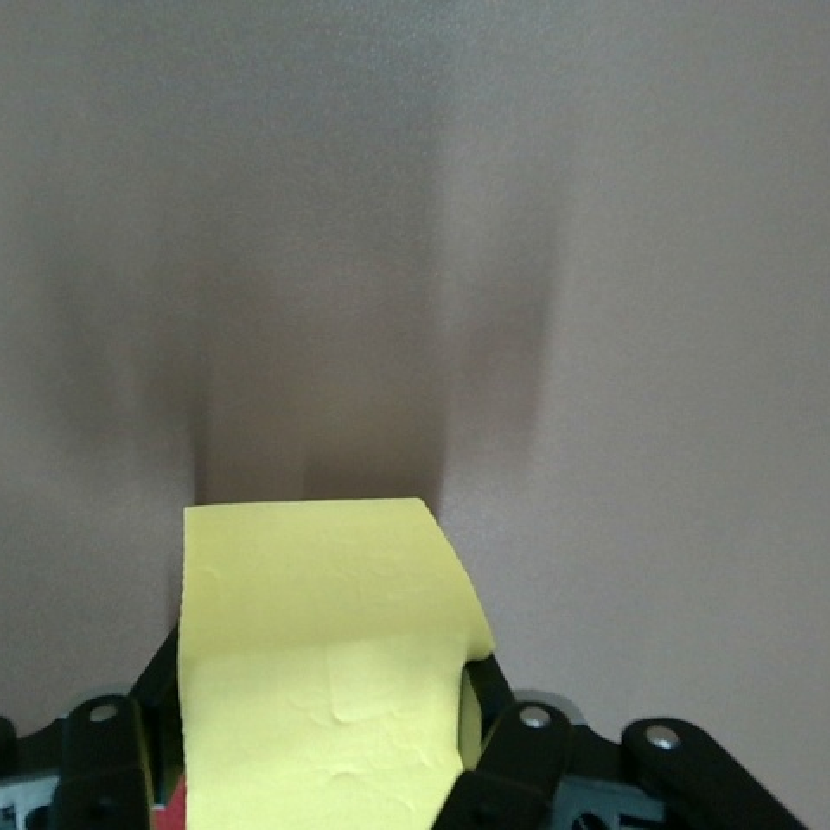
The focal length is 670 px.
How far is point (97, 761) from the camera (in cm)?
9.7
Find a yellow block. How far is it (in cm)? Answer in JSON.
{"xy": [334, 621], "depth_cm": 13.1}
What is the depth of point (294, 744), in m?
0.130
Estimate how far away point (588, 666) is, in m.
0.207
